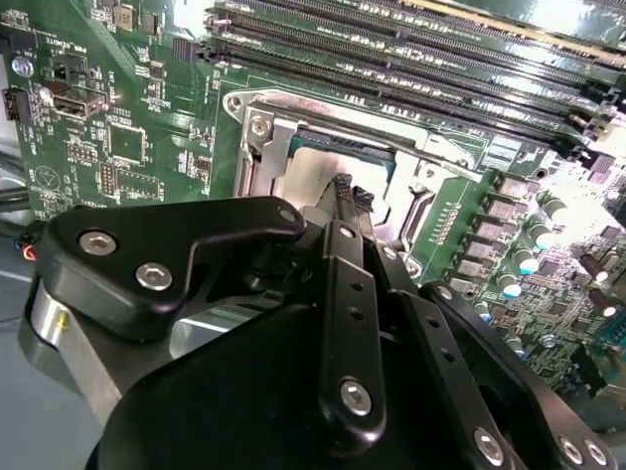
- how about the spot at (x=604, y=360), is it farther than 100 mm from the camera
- Yes.
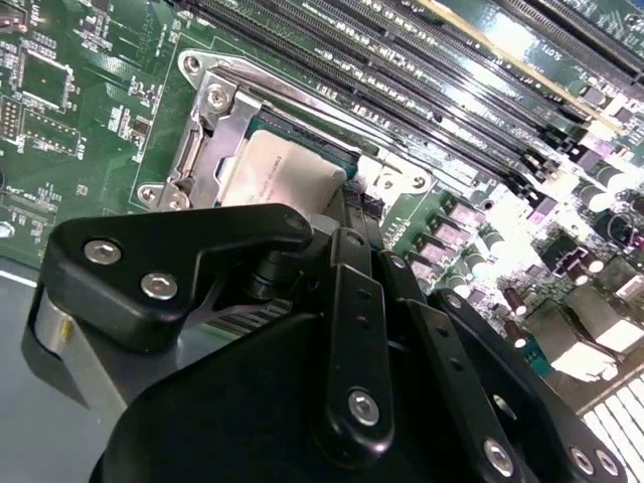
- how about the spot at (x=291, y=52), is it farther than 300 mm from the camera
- No.
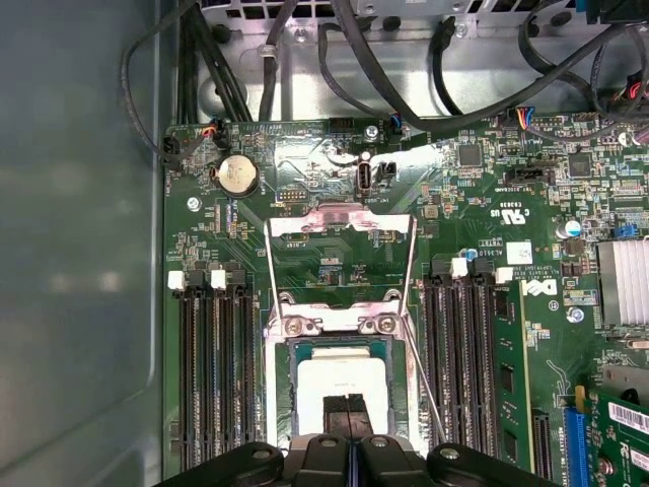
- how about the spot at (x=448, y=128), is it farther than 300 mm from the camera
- No.
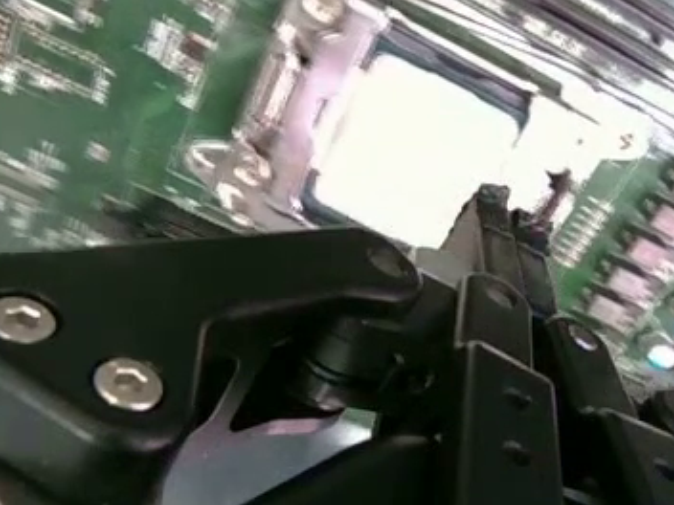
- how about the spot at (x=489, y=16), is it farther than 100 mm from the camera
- Yes.
